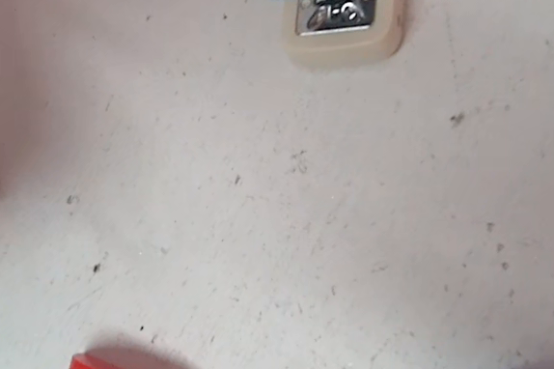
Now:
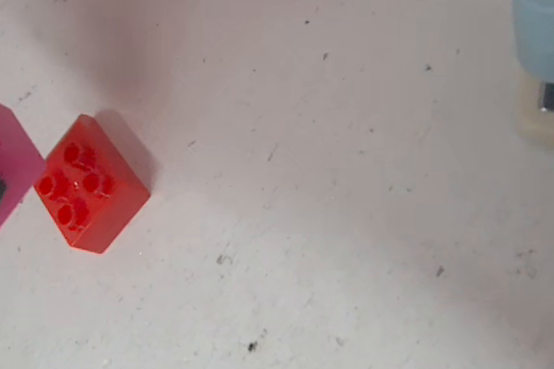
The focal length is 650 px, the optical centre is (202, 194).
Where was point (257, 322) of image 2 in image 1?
[100, 247]
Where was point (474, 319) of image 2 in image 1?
[263, 214]
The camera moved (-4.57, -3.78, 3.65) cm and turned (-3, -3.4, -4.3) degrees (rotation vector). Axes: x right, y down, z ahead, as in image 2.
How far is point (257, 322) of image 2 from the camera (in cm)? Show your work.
Match in image 1: (100, 247)
Lens distortion: small, but non-square pixels can throw off triangulation
Depth ≈ 22.5 cm
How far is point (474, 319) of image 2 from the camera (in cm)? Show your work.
Match in image 1: (263, 214)
Lens distortion: small, but non-square pixels can throw off triangulation
Depth ≈ 19.2 cm
